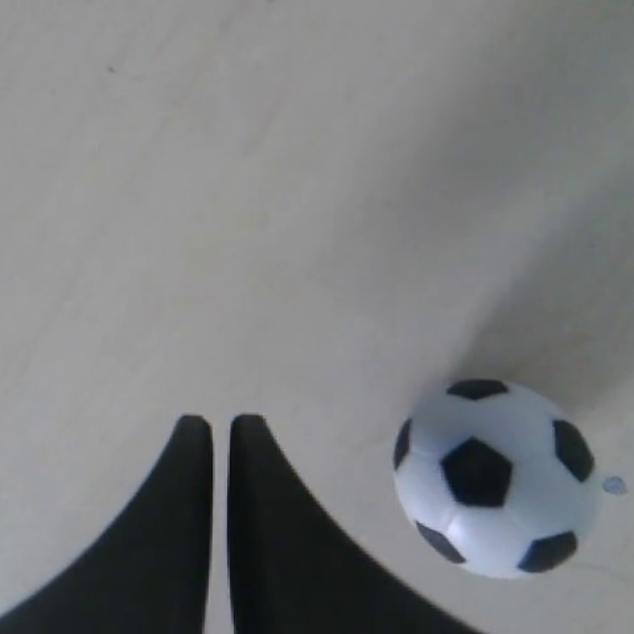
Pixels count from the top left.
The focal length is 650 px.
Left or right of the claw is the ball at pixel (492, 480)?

Right.

